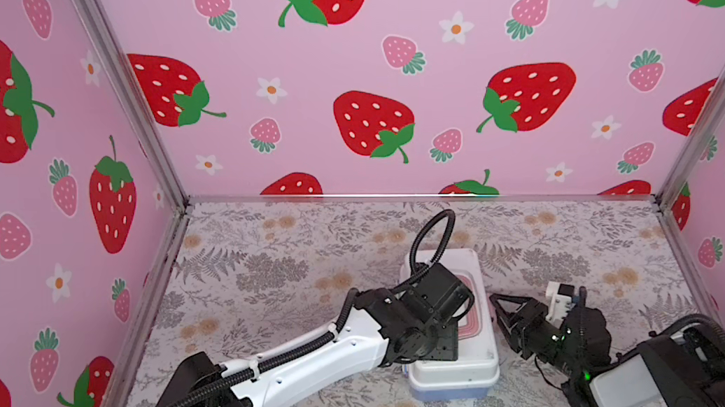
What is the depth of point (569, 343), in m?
0.783
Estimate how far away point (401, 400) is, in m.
0.921
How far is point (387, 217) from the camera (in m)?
1.209
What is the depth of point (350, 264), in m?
1.120
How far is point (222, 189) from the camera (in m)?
1.252
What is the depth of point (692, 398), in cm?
51.6
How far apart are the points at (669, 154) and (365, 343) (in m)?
0.968
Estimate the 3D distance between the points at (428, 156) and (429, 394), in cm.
54.9
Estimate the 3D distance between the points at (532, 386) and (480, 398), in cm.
10.4
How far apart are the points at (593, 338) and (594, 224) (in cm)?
52.0
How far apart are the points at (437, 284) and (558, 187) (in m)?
0.726
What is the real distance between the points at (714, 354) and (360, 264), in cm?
70.3
